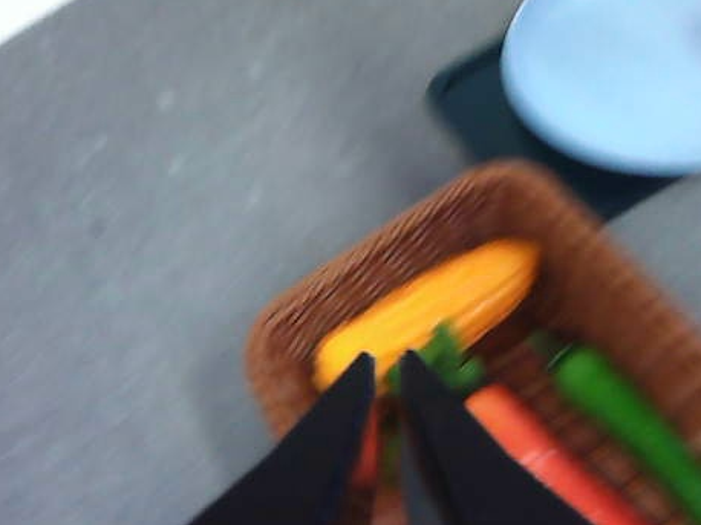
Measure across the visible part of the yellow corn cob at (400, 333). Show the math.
Physical size ~ 14.2 cm
Endpoints: (315, 379), (539, 259)
Size in pixels = sqrt((539 - 315)**2 + (379 - 259)**2) = 254 px
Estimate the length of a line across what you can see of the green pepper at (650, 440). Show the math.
Physical size ~ 2.2 cm
Endpoints: (635, 455), (668, 424)
Size in pixels = sqrt((668 - 635)**2 + (455 - 424)**2) = 45 px
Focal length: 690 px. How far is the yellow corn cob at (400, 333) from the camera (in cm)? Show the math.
Distance from the camera = focal length * physical size / size in pixels = 690 * 14.2 / 254 = 38.6 cm
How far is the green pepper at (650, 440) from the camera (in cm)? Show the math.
Distance from the camera = focal length * physical size / size in pixels = 690 * 2.2 / 45 = 33.7 cm
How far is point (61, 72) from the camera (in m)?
0.655
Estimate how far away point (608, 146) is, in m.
0.451
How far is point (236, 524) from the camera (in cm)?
7.4
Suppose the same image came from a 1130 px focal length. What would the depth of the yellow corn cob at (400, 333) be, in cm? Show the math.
Distance from the camera = focal length * physical size / size in pixels = 1130 * 14.2 / 254 = 63.2 cm
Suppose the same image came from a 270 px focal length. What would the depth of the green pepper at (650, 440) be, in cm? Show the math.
Distance from the camera = focal length * physical size / size in pixels = 270 * 2.2 / 45 = 13.2 cm
